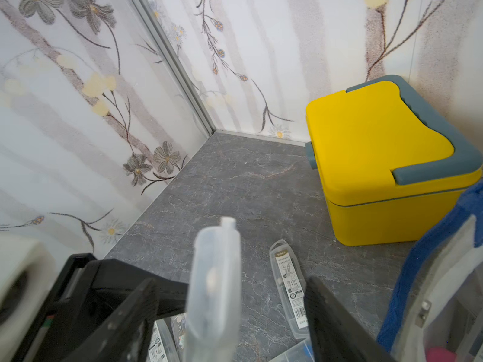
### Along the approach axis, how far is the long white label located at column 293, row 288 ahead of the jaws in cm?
The approach depth from the fingertips to the long white label located at column 293, row 288 is about 15.8 centimetres.

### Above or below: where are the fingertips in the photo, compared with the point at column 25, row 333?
The fingertips appear above the point at column 25, row 333 in the photo.

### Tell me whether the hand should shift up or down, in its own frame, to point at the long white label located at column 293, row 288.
For pointing at the long white label located at column 293, row 288, the required vertical shift in the gripper's own frame is down.

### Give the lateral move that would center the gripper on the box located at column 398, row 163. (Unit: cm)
Taken left-right from the claw, the box located at column 398, row 163 is located 20.7 centimetres right.

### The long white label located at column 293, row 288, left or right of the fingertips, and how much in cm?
Measured sideways from the fingers, the position of the long white label located at column 293, row 288 is 10.8 centimetres right.

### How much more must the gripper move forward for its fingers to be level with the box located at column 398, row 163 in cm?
The forward offset of the box located at column 398, row 163 from the gripper's fingertips along the gripper's pointing direction is 16.6 centimetres.

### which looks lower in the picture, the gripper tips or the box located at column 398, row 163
In the picture, the gripper tips appear lower than the box located at column 398, row 163.

